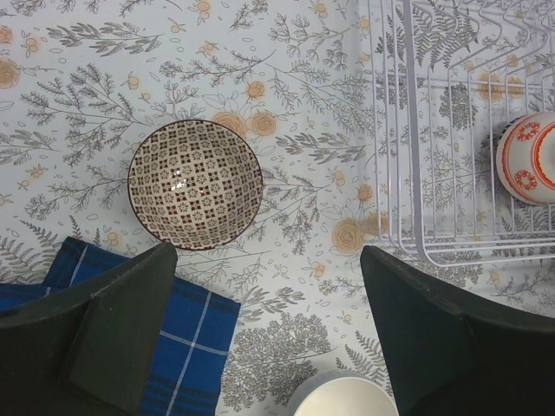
[INFO] camera-to-blue plaid cloth distance: 32.6 cm
[INFO] depth of the dish rack: 44.7 cm
[INFO] the dish rack at [469, 65] distance from the brown patterned bowl at [195, 173]: 38.8 cm
[INFO] width of the brown patterned bowl at [195, 173]: 11.6 cm
[INFO] the brown patterned bowl at [195, 173] camera distance: 35.0 cm
